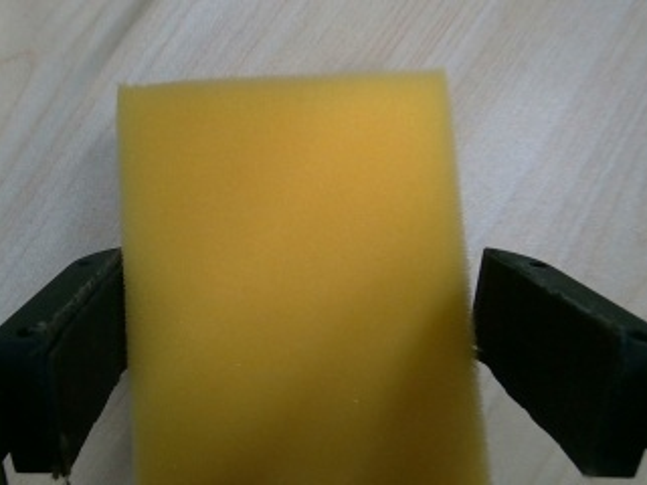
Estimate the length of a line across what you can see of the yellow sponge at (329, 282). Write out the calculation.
True span ≈ 6.4 cm
Endpoints: (125, 290), (463, 277)
Span in the image = √((463 - 125)² + (290 - 277)²) = 338 px
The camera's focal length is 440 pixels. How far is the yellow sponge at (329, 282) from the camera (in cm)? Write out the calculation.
Distance = focal length × true span / span in the image = 440 × 6.4 / 338 = 8.3 cm
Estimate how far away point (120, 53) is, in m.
0.12
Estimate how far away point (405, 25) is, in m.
0.12
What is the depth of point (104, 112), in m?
0.12
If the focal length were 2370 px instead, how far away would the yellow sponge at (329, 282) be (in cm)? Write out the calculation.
Distance = focal length × true span / span in the image = 2370 × 6.4 / 338 = 44.9 cm
